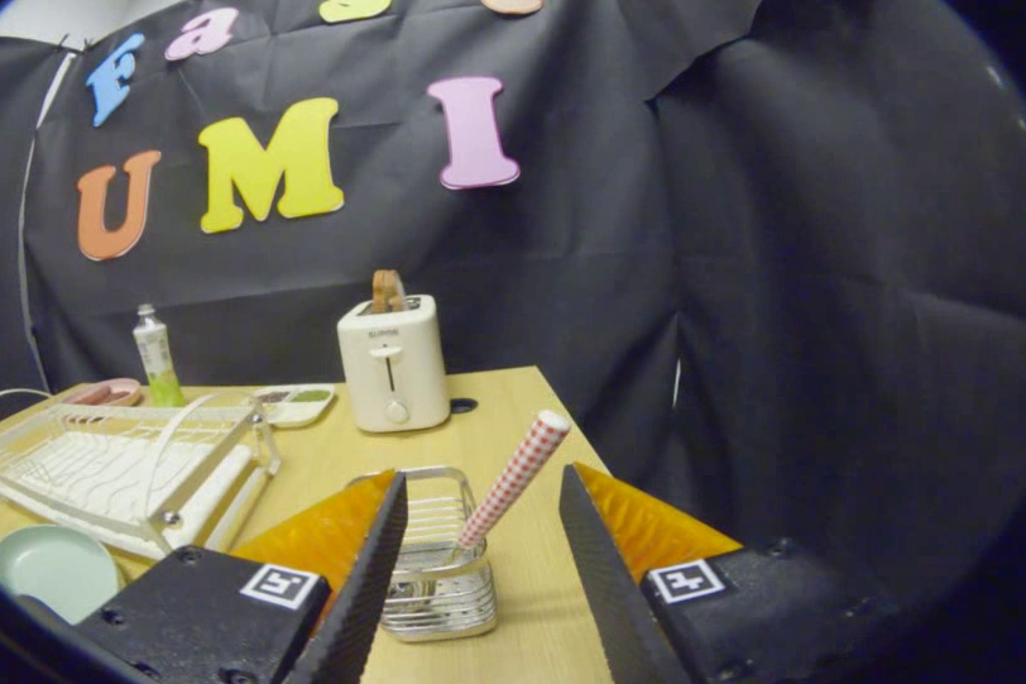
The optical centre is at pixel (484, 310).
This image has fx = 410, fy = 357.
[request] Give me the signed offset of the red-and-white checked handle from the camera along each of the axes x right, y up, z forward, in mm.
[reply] (6, -84, 146)
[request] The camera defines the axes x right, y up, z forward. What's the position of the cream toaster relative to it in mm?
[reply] (-107, -48, 456)
